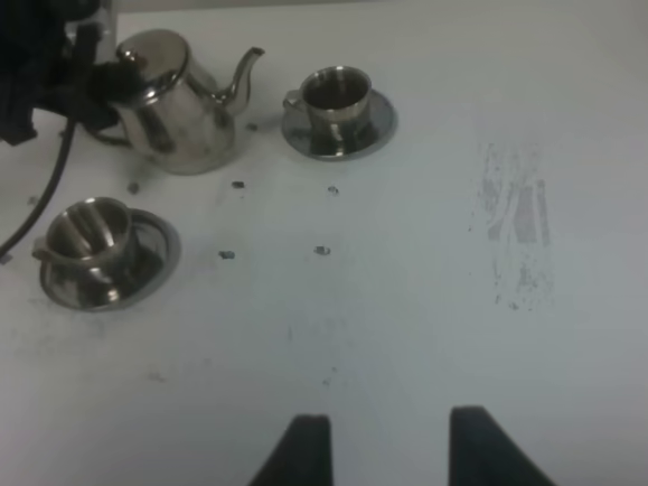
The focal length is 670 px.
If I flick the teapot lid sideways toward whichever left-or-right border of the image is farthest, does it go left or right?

right

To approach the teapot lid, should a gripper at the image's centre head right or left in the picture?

left

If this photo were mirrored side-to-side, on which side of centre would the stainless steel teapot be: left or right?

right

